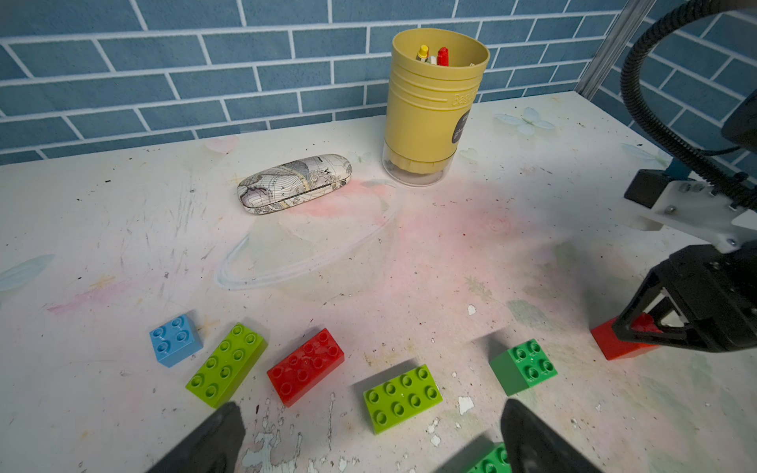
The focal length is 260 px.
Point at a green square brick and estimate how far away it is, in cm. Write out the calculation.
Location: (521, 367)
Edges: (498, 379), (546, 355)
Span in the image = √((546 − 498)² + (379 − 355)²) = 54 px
Physical span ≈ 4.8 cm
Depth = focal length × physical span ÷ span in the image = 260 × 4.8 ÷ 54 = 23.1 cm
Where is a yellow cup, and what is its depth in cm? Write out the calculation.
Location: (432, 92)
Edges: (388, 92), (465, 120)
Span in the image = √((465 − 388)² + (120 − 92)²) = 82 px
Physical span ≈ 10.3 cm
Depth = focal length × physical span ÷ span in the image = 260 × 10.3 ÷ 82 = 32.7 cm
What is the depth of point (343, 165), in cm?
37.6
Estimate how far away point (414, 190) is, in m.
0.405
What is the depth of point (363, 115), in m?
0.537
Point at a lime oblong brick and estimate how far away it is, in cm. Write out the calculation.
Location: (217, 380)
Edges: (212, 353), (244, 378)
Span in the image = √((244 − 212)² + (378 − 353)²) = 41 px
Physical span ≈ 3.6 cm
Depth = focal length × physical span ÷ span in the image = 260 × 3.6 ÷ 41 = 22.8 cm
